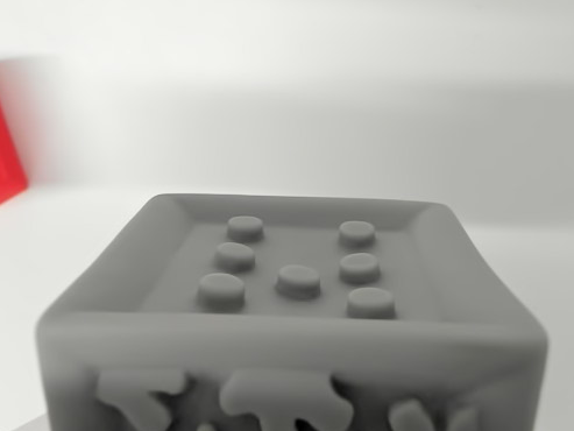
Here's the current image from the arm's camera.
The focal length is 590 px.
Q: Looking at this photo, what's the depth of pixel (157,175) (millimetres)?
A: Approx. 255 millimetres.
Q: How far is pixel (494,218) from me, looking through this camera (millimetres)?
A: Approx. 256 millimetres.
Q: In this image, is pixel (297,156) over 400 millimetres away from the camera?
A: No.
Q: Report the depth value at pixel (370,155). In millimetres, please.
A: Approx. 250 millimetres.
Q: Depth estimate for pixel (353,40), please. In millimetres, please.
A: Approx. 238 millimetres.
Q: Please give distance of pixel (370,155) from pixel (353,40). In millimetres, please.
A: Approx. 47 millimetres.
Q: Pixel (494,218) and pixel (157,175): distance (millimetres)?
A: Approx. 147 millimetres.
